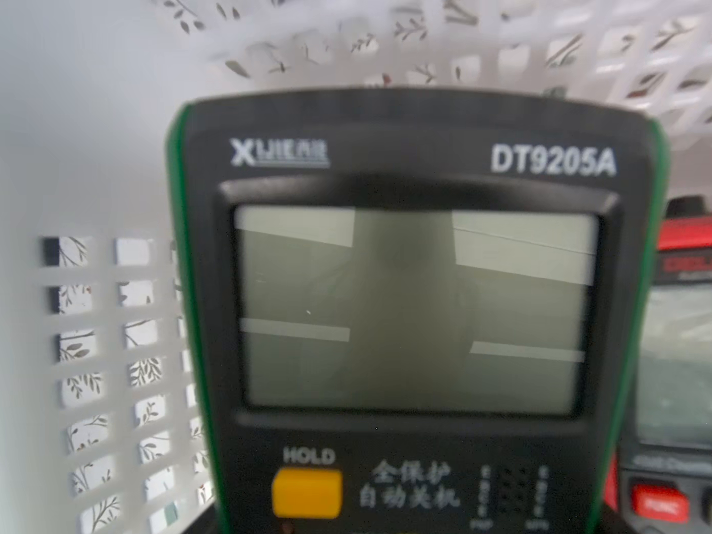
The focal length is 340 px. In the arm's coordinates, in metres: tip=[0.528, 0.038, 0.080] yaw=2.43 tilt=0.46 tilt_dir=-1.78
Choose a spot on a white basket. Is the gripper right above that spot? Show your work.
White basket: at (50, 87)
Going straight down, the gripper lands at: (399, 497)
Offset right in the picture ≈ -0.063 m
Offset up in the picture ≈ 0.093 m
Picture right, in the arm's axes = (cos(yaw), sin(yaw)) = (cos(2.43), sin(2.43)) = (-0.757, 0.653)
Picture up, in the arm's axes = (-sin(yaw), cos(yaw)) = (-0.653, -0.757)
Move = offset right × picture right + offset up × picture up = -0.063 × (-0.757, 0.653) + 0.093 × (-0.653, -0.757) = (-0.013, -0.112) m
New position = tip + move = (0.528, 0.038) + (-0.013, -0.112) = (0.515, -0.074) m
Length of the move = √((-0.013)² + (-0.112)²) = 0.113 m
Lined up (within 0.02 m)? 0.113 ≥ 0.02, so no
